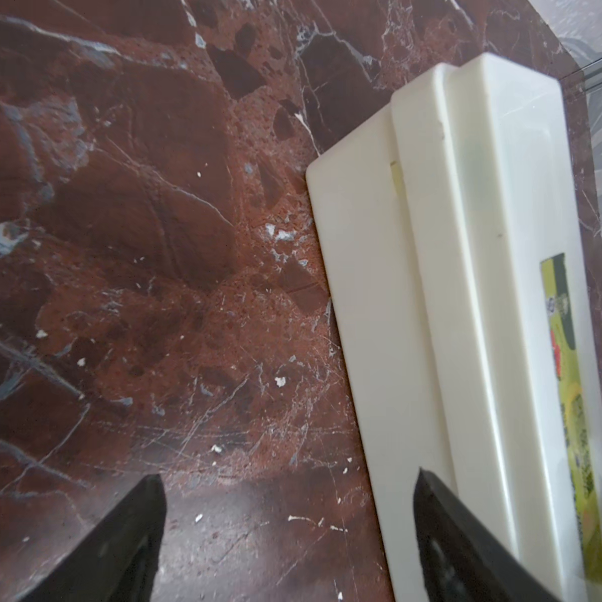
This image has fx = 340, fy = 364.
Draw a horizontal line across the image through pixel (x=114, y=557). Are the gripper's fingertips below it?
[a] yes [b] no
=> [b] no
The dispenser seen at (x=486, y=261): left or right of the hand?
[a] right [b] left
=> [a] right
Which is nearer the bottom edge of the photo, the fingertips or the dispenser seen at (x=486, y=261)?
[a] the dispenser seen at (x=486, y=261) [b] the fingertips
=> [b] the fingertips
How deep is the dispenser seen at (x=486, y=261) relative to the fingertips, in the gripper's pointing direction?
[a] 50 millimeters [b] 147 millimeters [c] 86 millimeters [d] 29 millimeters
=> [a] 50 millimeters
